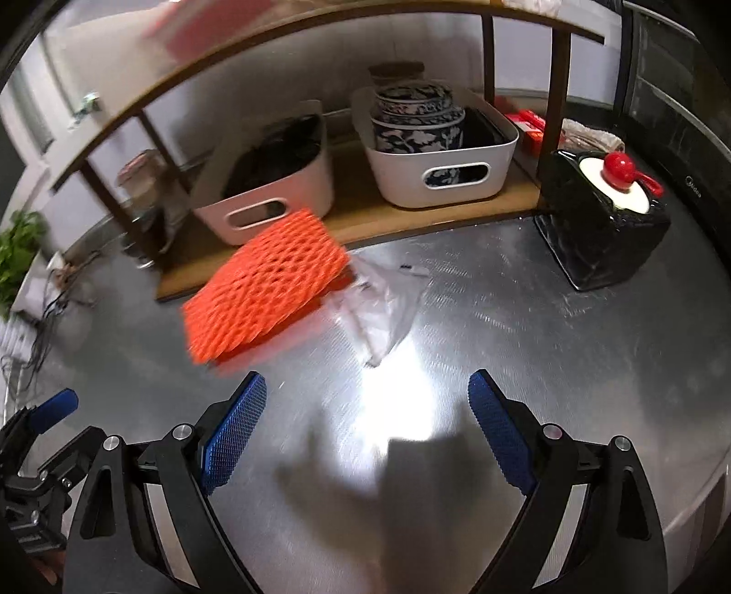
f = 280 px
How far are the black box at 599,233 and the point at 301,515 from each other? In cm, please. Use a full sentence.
The 3D distance between the black box at 599,233 and the point at 301,515 comes to 27.6 cm.
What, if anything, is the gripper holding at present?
Nothing
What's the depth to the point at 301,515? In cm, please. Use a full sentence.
The camera sees the point at 301,515 at a depth of 13.9 cm.
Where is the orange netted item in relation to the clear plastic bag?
The orange netted item is next to the clear plastic bag, on its left side.
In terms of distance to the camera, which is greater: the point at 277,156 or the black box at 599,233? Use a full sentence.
For the point at 277,156 versus the black box at 599,233, the deeper object is the point at 277,156.
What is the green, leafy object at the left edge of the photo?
A plant
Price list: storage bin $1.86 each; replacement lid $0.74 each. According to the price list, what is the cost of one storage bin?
$1.86
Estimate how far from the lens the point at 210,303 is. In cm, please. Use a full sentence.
The estimated depth of the point at 210,303 from the camera is 19.9 cm.
